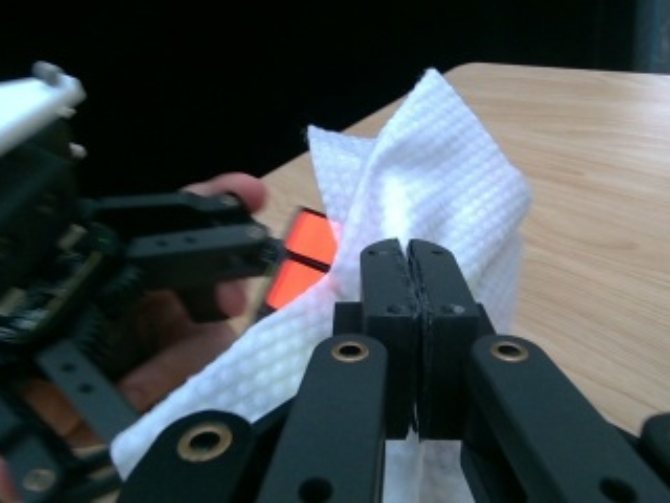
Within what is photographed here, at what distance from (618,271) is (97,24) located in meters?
0.829

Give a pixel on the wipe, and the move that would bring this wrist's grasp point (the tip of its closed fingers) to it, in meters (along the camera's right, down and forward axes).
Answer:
[426, 198], offset (0.006, -0.019, -0.003)

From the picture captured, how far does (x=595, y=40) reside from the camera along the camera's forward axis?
1.177 m

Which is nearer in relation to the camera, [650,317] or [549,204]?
[650,317]

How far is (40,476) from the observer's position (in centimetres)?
11.9

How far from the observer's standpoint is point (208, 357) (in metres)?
0.199

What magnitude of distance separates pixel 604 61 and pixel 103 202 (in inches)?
55.83

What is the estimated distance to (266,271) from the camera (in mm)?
169

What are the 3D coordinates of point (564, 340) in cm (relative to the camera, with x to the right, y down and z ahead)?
(12.4, 4.8, 23.8)

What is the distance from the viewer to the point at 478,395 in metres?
0.066

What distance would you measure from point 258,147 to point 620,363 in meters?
0.853

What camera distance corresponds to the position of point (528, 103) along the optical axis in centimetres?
46.9

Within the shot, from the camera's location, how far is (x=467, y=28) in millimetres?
1243

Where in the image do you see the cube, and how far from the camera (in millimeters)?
[302, 269], 158 millimeters

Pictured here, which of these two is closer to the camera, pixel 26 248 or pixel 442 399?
pixel 442 399

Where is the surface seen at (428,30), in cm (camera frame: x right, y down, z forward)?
(24.2, -57.1, 115.7)

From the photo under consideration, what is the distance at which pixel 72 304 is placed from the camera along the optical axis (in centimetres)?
15.2

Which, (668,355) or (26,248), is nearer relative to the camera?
(26,248)

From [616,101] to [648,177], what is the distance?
138mm
